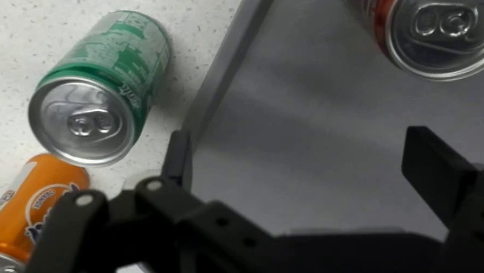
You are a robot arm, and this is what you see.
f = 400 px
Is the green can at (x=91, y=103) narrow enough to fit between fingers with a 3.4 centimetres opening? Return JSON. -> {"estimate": false}
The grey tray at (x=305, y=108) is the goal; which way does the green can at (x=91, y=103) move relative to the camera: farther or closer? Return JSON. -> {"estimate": "farther"}
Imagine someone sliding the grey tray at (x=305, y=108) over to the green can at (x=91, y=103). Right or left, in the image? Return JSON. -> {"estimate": "left"}
